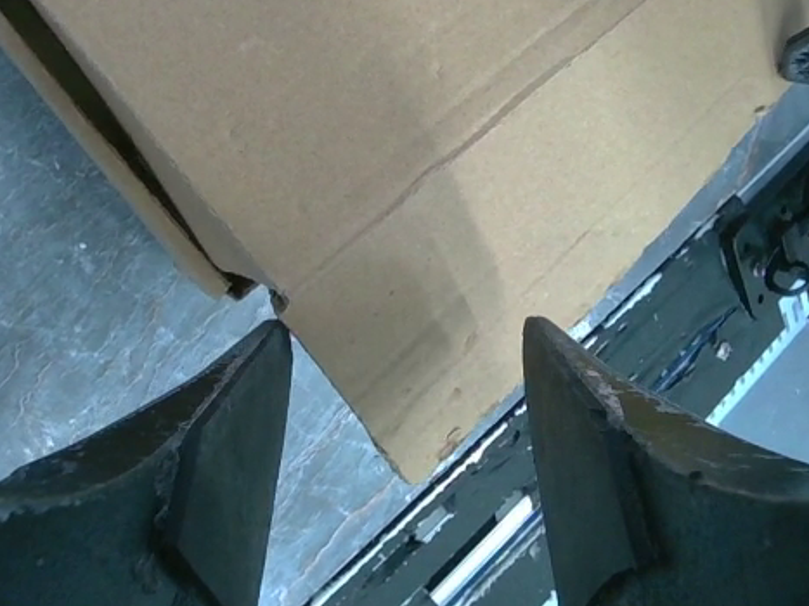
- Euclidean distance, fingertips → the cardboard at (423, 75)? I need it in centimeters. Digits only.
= 5.6
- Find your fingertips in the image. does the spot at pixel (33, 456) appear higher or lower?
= lower
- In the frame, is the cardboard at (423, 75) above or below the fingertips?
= above
